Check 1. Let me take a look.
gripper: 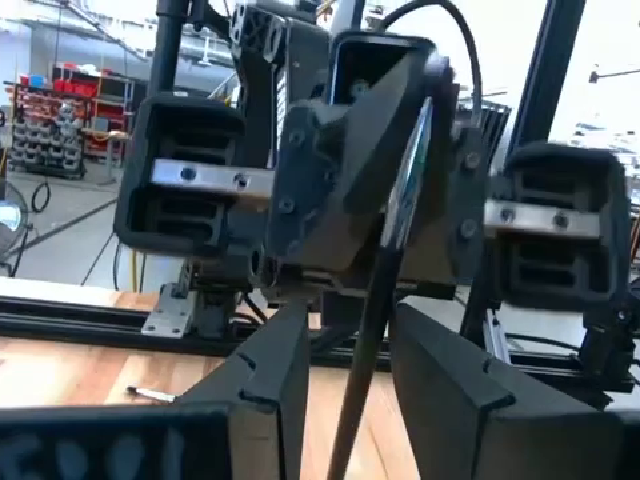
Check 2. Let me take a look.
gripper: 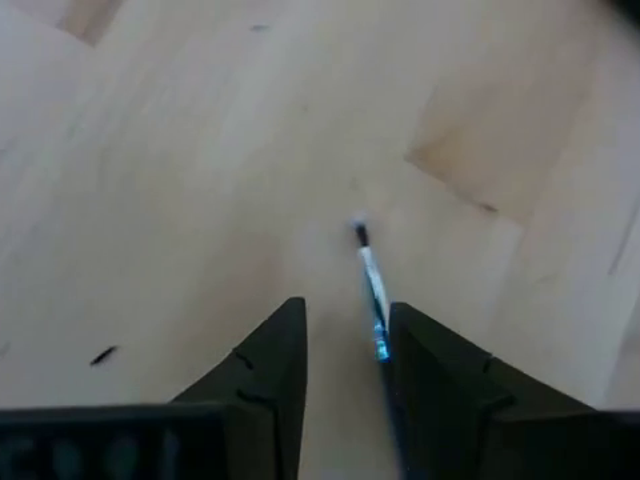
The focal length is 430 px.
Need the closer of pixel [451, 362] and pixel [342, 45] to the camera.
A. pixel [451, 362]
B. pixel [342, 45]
A
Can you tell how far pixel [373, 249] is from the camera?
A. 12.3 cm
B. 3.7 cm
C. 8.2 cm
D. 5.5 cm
A
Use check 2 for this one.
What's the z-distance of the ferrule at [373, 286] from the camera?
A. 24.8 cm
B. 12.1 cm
B
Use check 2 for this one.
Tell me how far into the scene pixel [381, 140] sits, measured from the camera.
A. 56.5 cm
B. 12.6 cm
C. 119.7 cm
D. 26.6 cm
B
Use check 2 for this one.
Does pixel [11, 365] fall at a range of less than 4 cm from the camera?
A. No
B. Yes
A
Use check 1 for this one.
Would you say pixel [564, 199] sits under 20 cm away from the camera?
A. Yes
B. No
A
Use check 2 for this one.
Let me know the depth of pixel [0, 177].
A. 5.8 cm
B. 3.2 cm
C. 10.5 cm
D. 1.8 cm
C
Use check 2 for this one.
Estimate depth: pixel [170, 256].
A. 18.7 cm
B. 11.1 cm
B
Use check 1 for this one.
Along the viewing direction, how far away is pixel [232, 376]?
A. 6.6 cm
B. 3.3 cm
A
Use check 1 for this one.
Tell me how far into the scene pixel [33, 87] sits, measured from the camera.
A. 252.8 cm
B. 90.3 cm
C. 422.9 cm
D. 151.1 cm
C
